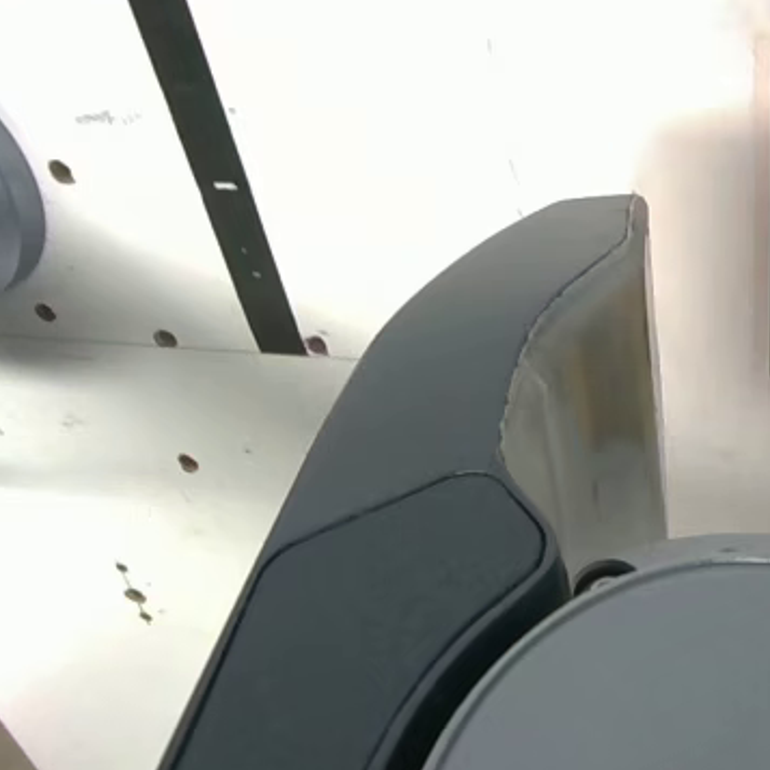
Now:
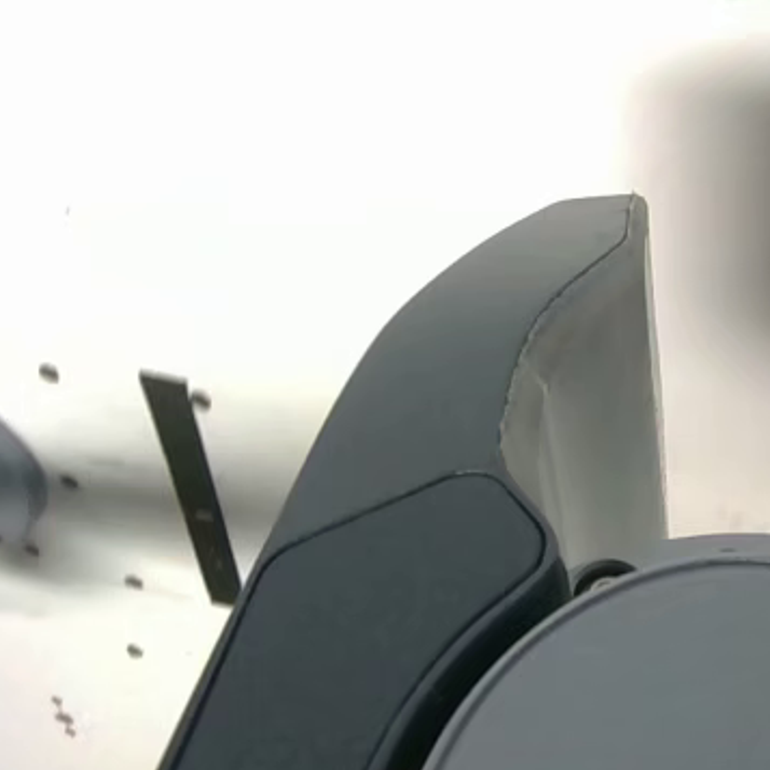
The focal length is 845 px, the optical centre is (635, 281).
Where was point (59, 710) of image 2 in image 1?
[127, 583]
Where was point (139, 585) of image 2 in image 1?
[173, 343]
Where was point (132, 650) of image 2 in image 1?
[185, 461]
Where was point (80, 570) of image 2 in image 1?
[104, 328]
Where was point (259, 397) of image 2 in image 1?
out of view
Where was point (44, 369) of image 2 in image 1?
out of view
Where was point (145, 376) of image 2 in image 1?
out of view
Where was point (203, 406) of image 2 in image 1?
out of view
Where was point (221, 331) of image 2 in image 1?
out of view
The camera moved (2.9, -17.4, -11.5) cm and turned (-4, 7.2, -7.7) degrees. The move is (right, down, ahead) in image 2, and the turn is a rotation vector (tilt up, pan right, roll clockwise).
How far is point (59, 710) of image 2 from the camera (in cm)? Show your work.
Same point in image 1: (127, 583)
Lens distortion: too large to triangulate
Estimated depth ≈ 50.1 cm
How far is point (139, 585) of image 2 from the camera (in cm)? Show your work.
Same point in image 1: (173, 343)
Lens distortion: small
With the camera's turn undone = (173, 343) rotated by (4, -7.2, 7.7) degrees = (24, 212)
Parallax in y = 212 − 585 = -373 px
Pixels from centre = 212 − 281 = -69 px
Depth = (focal length × move down − pixels from centre × move ahead) ÷ parallax = (845 × (-17.4) − (-69) × (-11.5)) ÷ (-373) = (-14703 − 793.5) ÷ (-373) = -15496.5 ÷ (-373) = 41.5 cm
